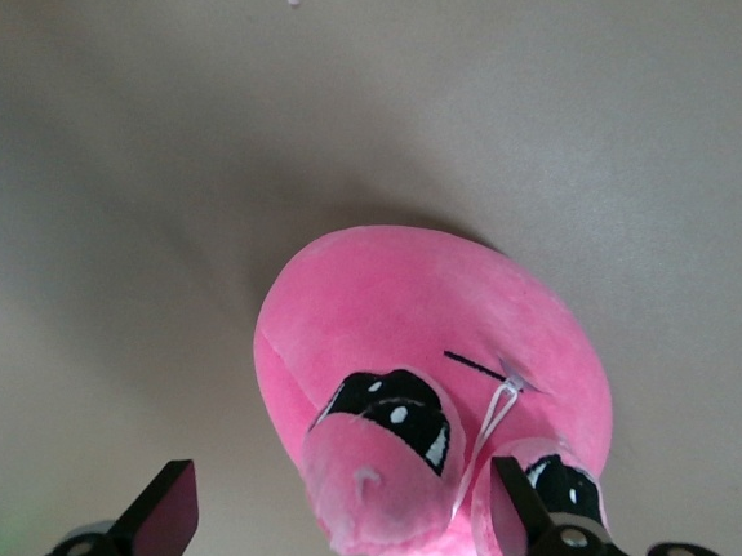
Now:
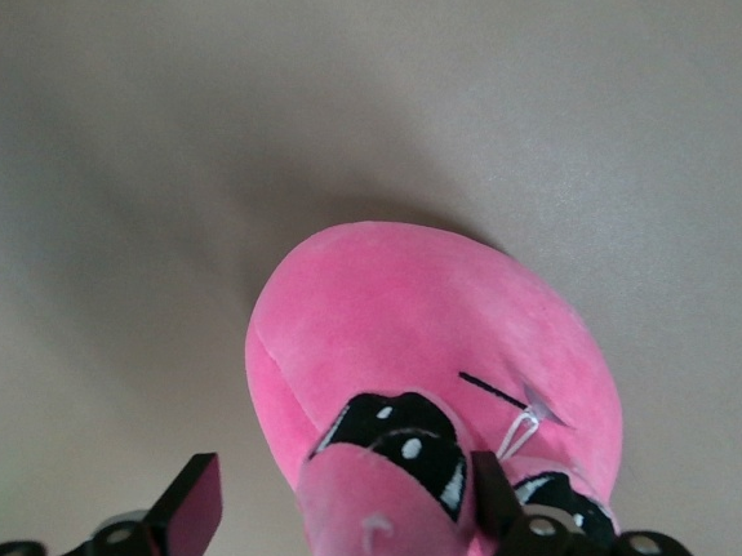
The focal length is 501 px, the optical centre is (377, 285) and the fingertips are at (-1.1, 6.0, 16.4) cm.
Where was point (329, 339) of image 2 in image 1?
[326, 330]
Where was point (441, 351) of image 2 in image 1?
[427, 333]
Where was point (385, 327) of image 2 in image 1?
[375, 315]
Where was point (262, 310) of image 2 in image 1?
[266, 311]
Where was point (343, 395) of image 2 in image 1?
[340, 377]
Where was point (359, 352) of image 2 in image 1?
[353, 339]
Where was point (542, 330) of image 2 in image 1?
[523, 312]
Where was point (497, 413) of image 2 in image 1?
[480, 386]
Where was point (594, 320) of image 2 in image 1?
[582, 307]
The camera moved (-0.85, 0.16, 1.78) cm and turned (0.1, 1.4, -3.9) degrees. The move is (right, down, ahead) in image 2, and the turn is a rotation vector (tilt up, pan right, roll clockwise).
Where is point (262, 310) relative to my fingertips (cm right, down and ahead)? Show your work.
Match in image 1: (266, 311)
Lens distortion: small
Without the rotation = (266, 311) rotated by (-0.1, -1.4, 3.9) degrees = (252, 304)
Disparity in x = 252 - 262 = -10 px
Pixels from centre = 252 - 377 = -125 px
Depth = (focal length · move right - pixels from centre · move ahead) / disparity = (501 · (-0.85) - (-125) · 1.78) / (-10) = (-425.85 - (-222.5)) / (-10) = -203.35 / (-10) = 20.3 cm
Right of the camera = (x - centre x) · depth / focal length = (262 - 377) · 20.3 / 501 = -4.7 cm
Down from the camera = (y - centre y) · depth / focal length = (310 - 285) · 20.3 / 501 = 1.0 cm
Offset = (right, down, depth) - fingertips = (-4.7, 1.0, 20.3) - (-1.1, 6.0, 16.4) = (-3.6, -5.0, 3.9) cm
If I closed now, would that point be between the fingertips? no
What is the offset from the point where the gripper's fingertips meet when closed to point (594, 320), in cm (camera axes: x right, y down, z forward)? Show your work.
Match in image 1: (582, 307)
Lens distortion: small
Without the rotation = (582, 307) rotated by (-0.1, -1.4, 3.9) degrees = (566, 321)
Disparity in x = 566 - 594 = -28 px
Pixels from centre = 566 - 377 = 189 px
Depth = (focal length · move right - pixels from centre · move ahead) / disparity = (501 · (-0.85) - 189 · 1.78) / (-28) = (-425.85 - 336.42) / (-28) = -762.27 / (-28) = 27.2 cm
Right of the camera = (x - centre x) · depth / focal length = (594 - 377) · 27.2 / 501 = 11.8 cm
Down from the camera = (y - centre y) · depth / focal length = (320 - 285) · 27.2 / 501 = 1.9 cm
Offset = (right, down, depth) - fingertips = (11.8, 1.9, 27.2) - (-1.1, 6.0, 16.4) = (12.9, -4.1, 10.8) cm
If I closed now, would that point be between the fingertips? no
